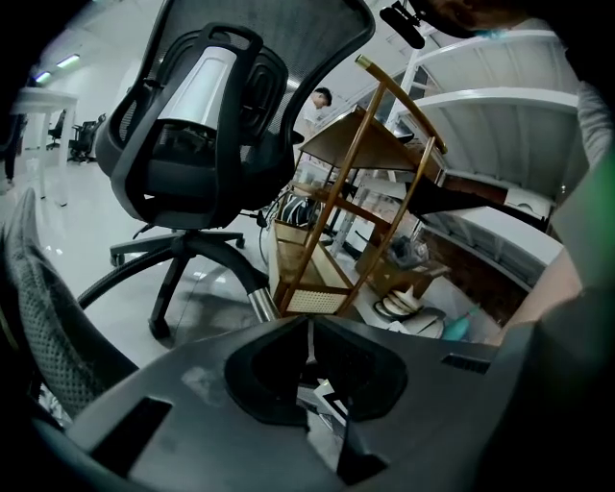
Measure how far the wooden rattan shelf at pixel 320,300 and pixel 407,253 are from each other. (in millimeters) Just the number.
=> 372
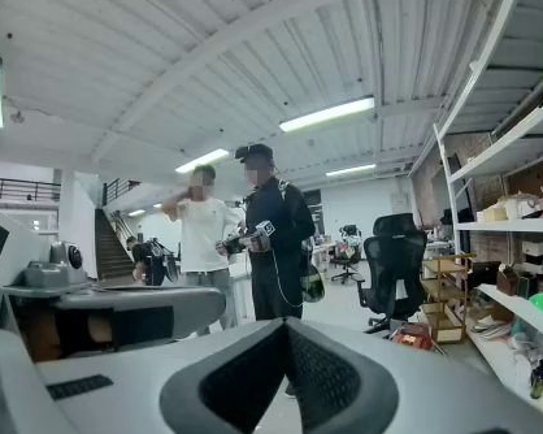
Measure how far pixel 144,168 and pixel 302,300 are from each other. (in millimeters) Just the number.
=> 4344
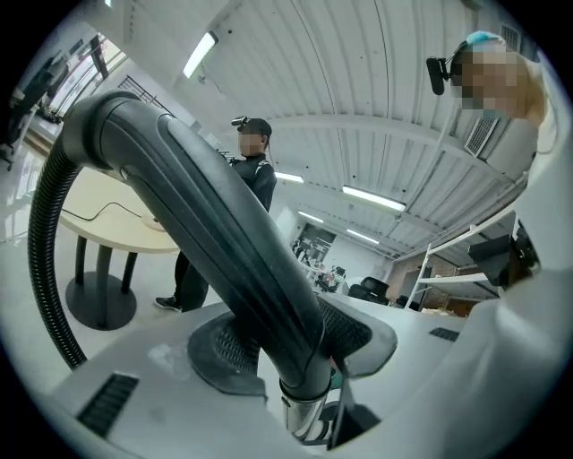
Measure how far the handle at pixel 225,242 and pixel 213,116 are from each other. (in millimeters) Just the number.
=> 4424
